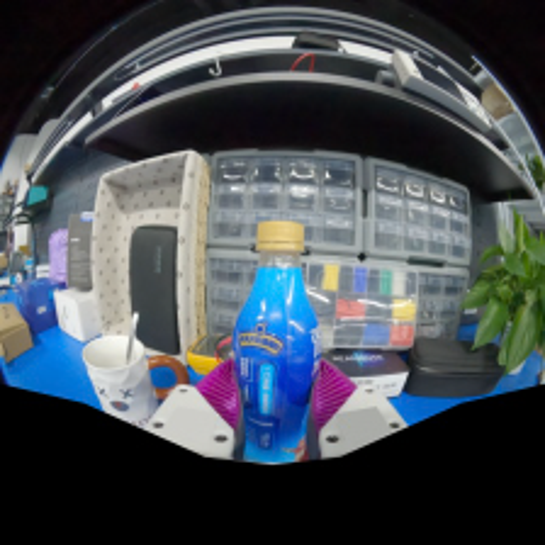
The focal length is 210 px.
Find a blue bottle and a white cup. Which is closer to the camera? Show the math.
Blue bottle: pixel (276, 346), depth ≈ 10.0 cm
White cup: pixel (125, 392), depth ≈ 14.0 cm
Comparison: 10.0 < 14.0
Closer: blue bottle
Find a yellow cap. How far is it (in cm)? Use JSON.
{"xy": [271, 234], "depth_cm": 10.8}
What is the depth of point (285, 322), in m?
0.102
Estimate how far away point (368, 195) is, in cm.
33.3
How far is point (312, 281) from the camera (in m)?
0.317
